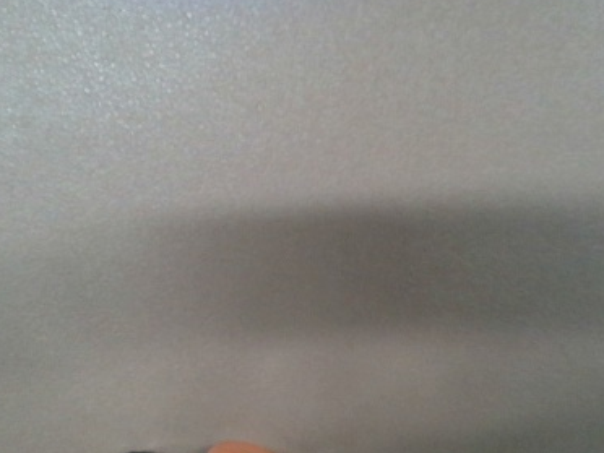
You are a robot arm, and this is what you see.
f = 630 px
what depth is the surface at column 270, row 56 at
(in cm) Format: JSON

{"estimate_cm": 14.1}

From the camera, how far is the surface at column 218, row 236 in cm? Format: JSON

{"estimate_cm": 14.5}

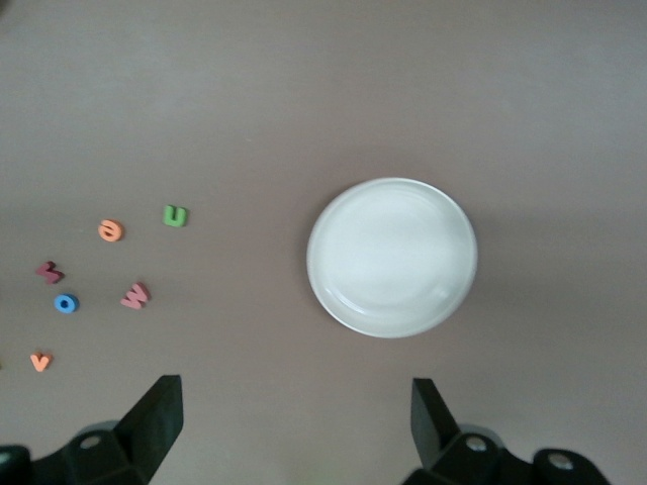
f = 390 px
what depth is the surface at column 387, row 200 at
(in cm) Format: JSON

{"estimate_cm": 46.1}

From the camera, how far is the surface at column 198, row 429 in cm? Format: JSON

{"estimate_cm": 56.2}

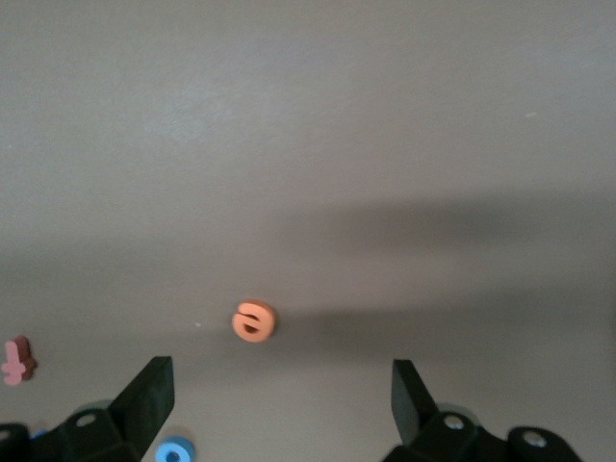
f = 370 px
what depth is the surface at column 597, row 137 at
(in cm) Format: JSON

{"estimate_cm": 20.6}

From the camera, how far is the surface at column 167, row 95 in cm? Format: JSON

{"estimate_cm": 22.0}

